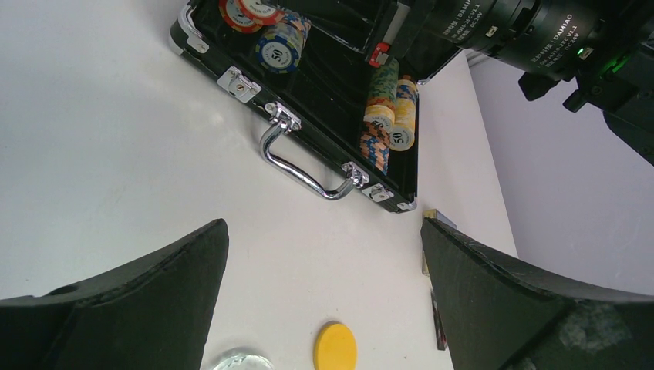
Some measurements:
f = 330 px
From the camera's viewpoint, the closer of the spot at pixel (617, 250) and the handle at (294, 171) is the handle at (294, 171).
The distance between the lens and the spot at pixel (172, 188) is 23 cm.
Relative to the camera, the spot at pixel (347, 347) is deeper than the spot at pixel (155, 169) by 8 cm.
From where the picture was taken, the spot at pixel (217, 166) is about 26 cm away.
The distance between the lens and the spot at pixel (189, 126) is 25 cm.
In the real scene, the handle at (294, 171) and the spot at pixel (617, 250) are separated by 74 cm, point to point.
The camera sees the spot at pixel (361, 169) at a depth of 33 cm.
